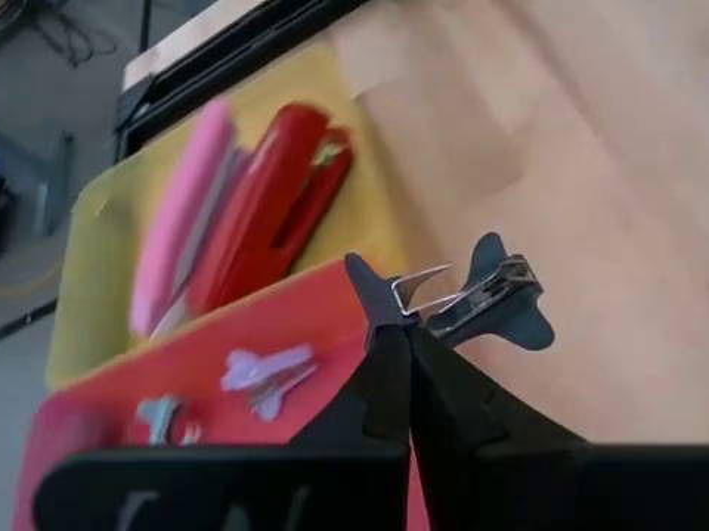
The spot at (207, 112) is farther from the camera than the spot at (532, 429) by twenty-eight centimetres.
Of the two, the spot at (18, 434) and the spot at (666, 331), the farther is the spot at (18, 434).
Depth comparison of the spot at (655, 126) and the spot at (352, 109): the farther is the spot at (352, 109).
The distance from the camera to the spot at (39, 145) is two hundred eighty-six centimetres.
